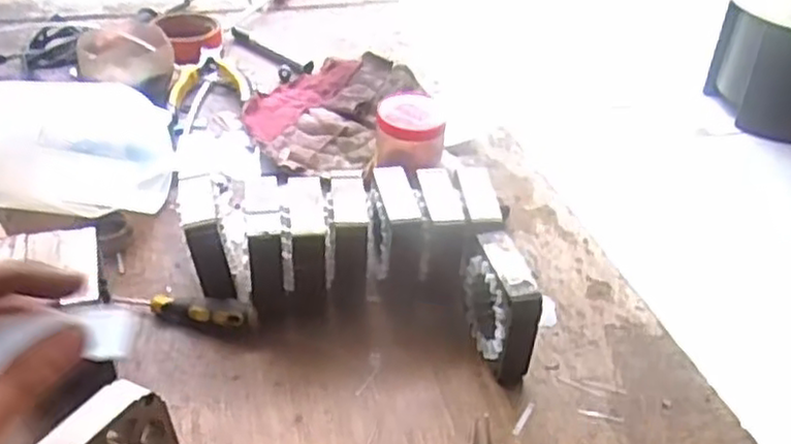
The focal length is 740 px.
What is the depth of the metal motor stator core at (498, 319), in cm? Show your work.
Opposite edges: (502, 231), (502, 385)
Actual size ~ 10.2 cm
Size in the image = 385 - 231 = 154 px
Distance = focal length * actual size / size in the image = 740 * 10.2 / 154 = 49.0 cm
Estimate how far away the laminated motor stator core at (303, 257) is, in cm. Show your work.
Opposite edges: (303, 177), (314, 319)
Actual size ~ 10.3 cm
Size in the image = sqrt((314 - 303)**2 + (319 - 177)**2) = 142 px
Distance = focal length * actual size / size in the image = 740 * 10.3 / 142 = 53.7 cm
